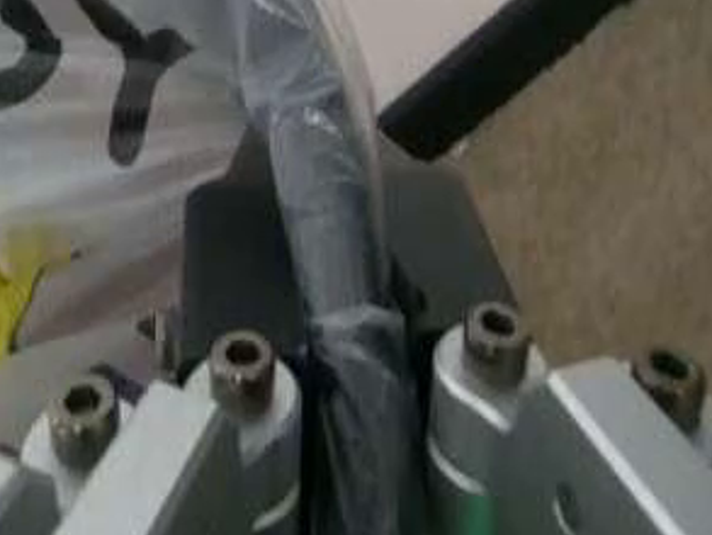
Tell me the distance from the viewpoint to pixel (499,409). 9.4 cm
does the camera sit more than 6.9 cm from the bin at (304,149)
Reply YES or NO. YES
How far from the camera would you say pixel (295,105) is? 11.1 cm
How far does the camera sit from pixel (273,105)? 11.2 cm
